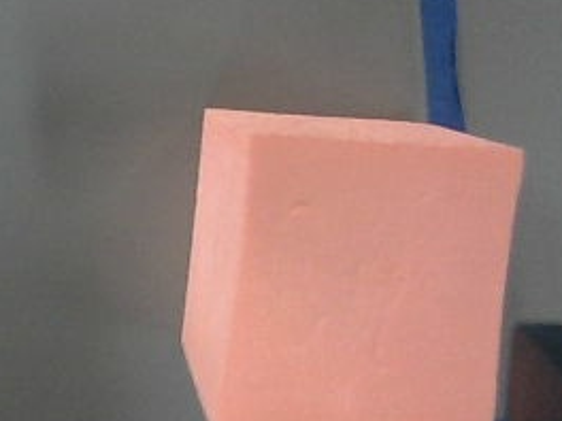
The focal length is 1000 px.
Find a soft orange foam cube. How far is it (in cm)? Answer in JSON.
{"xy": [352, 237], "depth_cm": 20.3}
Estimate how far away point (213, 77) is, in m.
0.259
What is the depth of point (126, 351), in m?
0.264
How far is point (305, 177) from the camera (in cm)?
20.1
